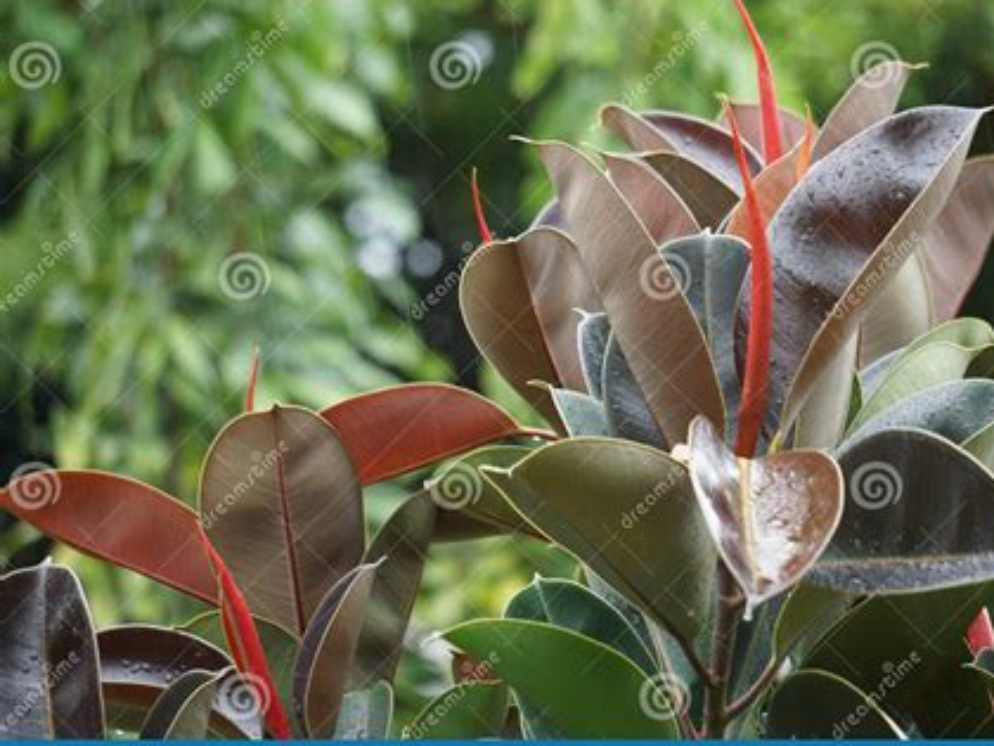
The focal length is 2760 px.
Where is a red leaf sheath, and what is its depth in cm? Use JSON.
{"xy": [758, 311], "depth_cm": 131.8}
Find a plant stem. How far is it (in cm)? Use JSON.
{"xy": [723, 652], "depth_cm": 135.0}
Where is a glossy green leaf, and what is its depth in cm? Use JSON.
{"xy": [855, 238], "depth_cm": 136.5}
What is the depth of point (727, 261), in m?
1.400
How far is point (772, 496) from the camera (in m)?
1.272
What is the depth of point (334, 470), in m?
1.440
